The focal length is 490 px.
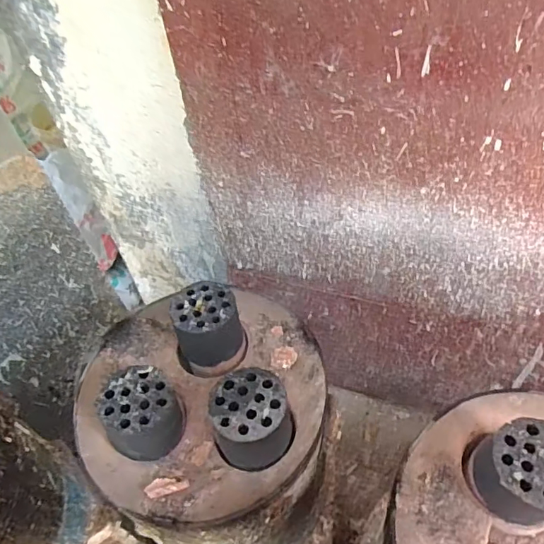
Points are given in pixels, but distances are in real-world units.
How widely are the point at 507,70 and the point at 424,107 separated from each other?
119 mm

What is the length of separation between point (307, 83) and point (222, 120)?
18.6 cm

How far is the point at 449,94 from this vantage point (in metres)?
0.699

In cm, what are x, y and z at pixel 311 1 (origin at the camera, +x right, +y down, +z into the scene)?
(5.4, -36.4, 66.2)

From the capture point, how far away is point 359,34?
0.674 m

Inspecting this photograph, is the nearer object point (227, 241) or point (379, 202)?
point (379, 202)

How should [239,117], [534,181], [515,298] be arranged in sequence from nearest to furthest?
[534,181] < [239,117] < [515,298]

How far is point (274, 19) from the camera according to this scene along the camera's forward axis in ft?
2.293

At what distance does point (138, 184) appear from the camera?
1100 millimetres

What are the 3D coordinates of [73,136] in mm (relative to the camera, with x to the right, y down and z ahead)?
(-422, -289, 1045)

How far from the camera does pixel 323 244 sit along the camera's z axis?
3.415 feet

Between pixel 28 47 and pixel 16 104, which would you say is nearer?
pixel 28 47

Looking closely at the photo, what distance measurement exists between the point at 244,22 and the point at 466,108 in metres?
0.346

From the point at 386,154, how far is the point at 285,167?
19.1 cm

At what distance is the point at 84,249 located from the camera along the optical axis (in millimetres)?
1239

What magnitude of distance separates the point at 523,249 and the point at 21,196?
1.001 m

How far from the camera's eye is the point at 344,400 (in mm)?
1542

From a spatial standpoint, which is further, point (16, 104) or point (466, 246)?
point (16, 104)

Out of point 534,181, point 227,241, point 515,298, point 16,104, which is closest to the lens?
point 534,181

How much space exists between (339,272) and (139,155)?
0.495 meters

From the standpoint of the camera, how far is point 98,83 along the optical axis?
2.993ft

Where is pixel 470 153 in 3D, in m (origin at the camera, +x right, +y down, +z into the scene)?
(0.307, -0.183, 0.758)

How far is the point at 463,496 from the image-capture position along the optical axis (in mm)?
615
